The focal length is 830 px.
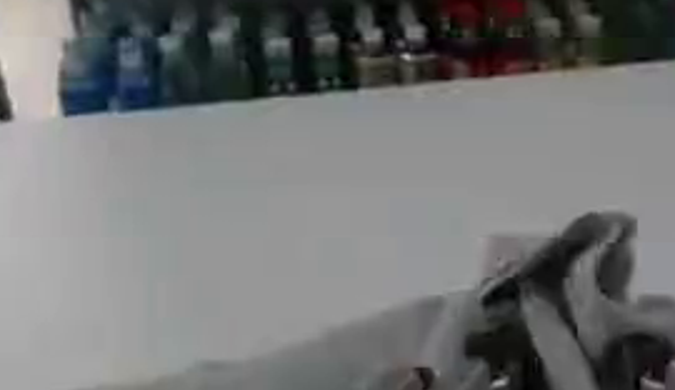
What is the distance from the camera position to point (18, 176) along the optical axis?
1.523 feet

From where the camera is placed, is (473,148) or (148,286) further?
(473,148)

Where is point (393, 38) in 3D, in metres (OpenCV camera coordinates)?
(0.094, -0.250, 1.325)

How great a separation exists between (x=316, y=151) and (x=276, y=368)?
183 mm

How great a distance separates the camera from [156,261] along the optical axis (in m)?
0.38

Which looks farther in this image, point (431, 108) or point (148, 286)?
point (431, 108)

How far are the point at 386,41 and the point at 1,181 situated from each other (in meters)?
0.94

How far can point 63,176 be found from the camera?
0.46 metres

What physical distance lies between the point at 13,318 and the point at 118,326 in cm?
4.3

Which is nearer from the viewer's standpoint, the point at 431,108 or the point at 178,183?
the point at 178,183

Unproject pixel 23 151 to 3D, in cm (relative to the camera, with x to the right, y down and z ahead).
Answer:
(-16.4, -2.5, 49.2)

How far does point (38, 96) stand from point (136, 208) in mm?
1564

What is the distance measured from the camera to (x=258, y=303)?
13.40 inches

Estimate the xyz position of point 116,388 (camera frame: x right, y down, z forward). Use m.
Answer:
(-0.071, 0.065, 0.304)

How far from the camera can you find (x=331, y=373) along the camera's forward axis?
0.29 m

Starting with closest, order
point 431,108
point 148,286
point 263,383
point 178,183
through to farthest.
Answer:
point 263,383
point 148,286
point 178,183
point 431,108

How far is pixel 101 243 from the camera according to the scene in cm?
39.5

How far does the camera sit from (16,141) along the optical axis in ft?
1.65

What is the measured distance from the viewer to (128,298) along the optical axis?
354mm

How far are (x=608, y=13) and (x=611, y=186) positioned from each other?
1.05 m

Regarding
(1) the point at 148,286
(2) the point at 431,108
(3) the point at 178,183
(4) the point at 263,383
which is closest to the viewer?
(4) the point at 263,383

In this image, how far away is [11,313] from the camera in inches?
14.00
